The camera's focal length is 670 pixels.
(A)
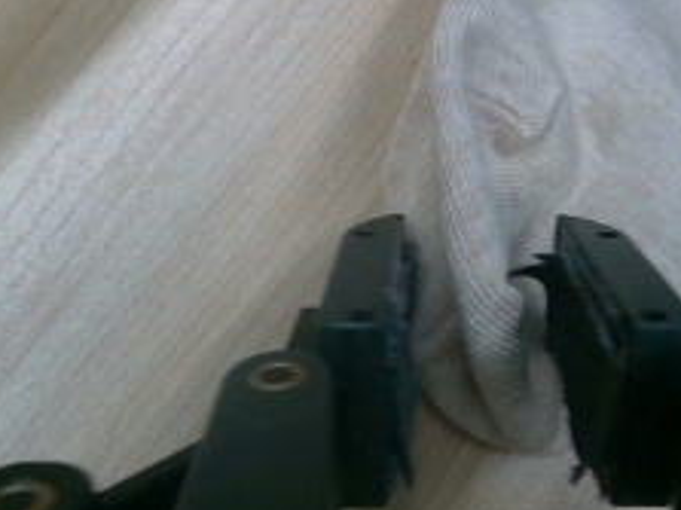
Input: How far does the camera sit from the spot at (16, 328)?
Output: approximately 10.7 centimetres
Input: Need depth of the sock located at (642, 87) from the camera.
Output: approximately 11.0 centimetres
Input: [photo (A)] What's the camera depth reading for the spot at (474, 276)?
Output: approximately 9.3 centimetres
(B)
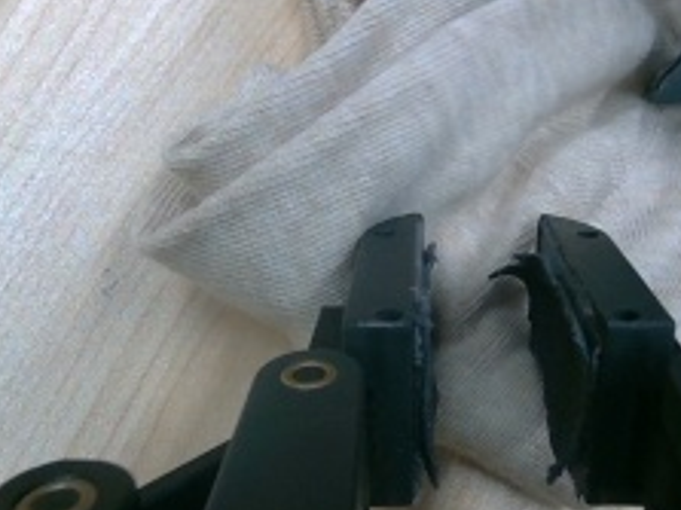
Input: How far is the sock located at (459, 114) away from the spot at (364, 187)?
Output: approximately 1.9 centimetres
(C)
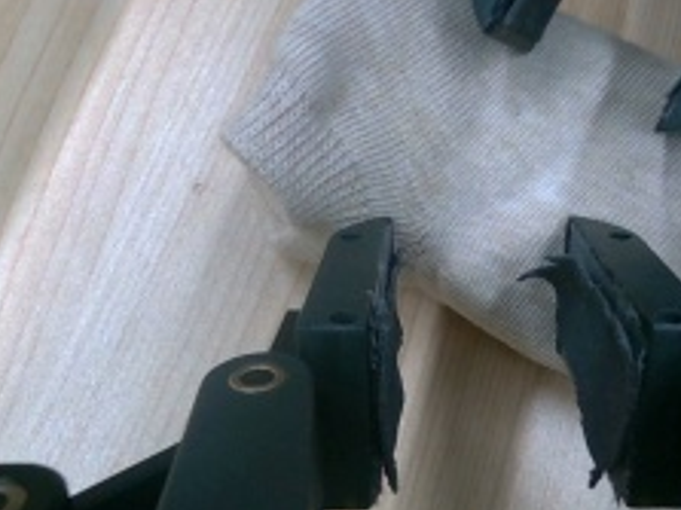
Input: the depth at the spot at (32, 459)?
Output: approximately 12.6 centimetres
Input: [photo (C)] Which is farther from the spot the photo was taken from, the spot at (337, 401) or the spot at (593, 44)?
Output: the spot at (593, 44)
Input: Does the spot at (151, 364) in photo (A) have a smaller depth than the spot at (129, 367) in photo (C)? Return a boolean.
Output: true
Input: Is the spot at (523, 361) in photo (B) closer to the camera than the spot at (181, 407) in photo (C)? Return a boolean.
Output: true
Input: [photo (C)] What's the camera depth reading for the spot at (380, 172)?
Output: approximately 9.1 centimetres
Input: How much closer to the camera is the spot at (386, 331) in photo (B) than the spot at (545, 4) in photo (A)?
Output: 3.7 centimetres
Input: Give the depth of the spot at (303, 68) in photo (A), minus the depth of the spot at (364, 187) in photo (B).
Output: 2.5 centimetres
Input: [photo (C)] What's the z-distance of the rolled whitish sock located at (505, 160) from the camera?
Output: approximately 9.3 centimetres
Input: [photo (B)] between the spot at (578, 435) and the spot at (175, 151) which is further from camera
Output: the spot at (175, 151)
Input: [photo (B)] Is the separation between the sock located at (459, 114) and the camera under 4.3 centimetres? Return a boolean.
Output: false
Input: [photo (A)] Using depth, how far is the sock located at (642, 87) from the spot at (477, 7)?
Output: approximately 3.3 centimetres
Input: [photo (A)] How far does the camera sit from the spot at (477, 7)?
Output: approximately 10.4 centimetres
